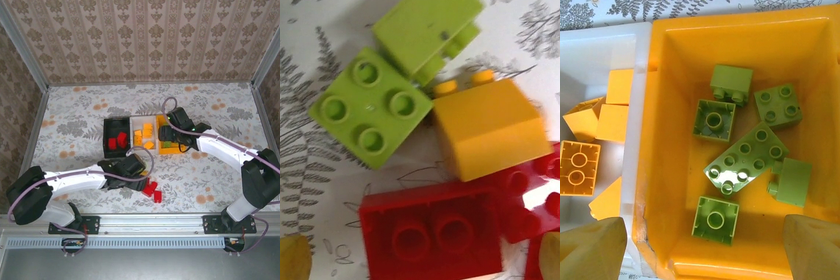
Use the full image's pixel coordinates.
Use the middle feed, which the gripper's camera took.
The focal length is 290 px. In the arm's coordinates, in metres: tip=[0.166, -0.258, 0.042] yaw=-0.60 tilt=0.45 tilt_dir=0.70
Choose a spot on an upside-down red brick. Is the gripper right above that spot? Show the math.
Upside-down red brick: pixel (431, 237)
Going straight down, the gripper lands at: (421, 239)
Error right in the image: about 0.004 m
Error up in the image: about -0.001 m
Image right, in the arm's axes = (cos(yaw), sin(yaw)) = (cos(-0.60), sin(-0.60)) = (0.825, -0.565)
Image up, in the arm's axes = (-sin(yaw), cos(yaw)) = (0.565, 0.825)
Move = error right * image right + error up * image up = 0.004 * (0.825, -0.565) + (-0.001) * (0.565, 0.825) = (0.003, -0.003) m
New position = tip + move = (0.166, -0.258) + (0.003, -0.003) = (0.169, -0.261) m
Distance to move = sqrt(0.003^2 + (-0.003)^2) = 0.004 m
Lined up (within 0.02 m)? 0.004 < 0.02, so yes
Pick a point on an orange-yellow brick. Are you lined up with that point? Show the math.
Orange-yellow brick: pixel (491, 127)
Going straight down, the gripper lands at: (421, 239)
Error right in the image: about 0.022 m
Error up in the image: about 0.039 m
Image right, in the arm's axes = (cos(yaw), sin(yaw)) = (cos(-0.60), sin(-0.60)) = (0.825, -0.565)
Image up, in the arm's axes = (-sin(yaw), cos(yaw)) = (0.565, 0.825)
Move = error right * image right + error up * image up = 0.022 * (0.825, -0.565) + 0.039 * (0.565, 0.825) = (0.040, 0.020) m
New position = tip + move = (0.166, -0.258) + (0.040, 0.020) = (0.206, -0.238) m
Distance to move = sqrt(0.040^2 + 0.020^2) = 0.045 m
Lined up (within 0.02 m)? 0.045 >= 0.02, so no
